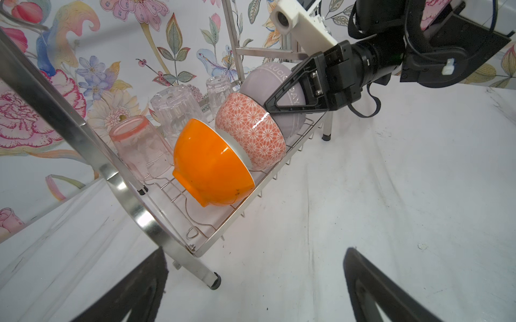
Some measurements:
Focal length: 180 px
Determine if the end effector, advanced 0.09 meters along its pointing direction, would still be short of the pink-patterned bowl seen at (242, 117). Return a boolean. True
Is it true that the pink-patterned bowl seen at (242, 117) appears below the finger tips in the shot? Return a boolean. False.
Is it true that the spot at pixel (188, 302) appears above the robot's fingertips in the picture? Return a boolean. False.
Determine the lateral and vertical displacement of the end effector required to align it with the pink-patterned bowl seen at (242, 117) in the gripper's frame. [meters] 0.012 meters left and 0.029 meters up.
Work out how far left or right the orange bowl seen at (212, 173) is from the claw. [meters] 0.042 meters left.
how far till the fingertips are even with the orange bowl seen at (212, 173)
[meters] 0.099 meters.
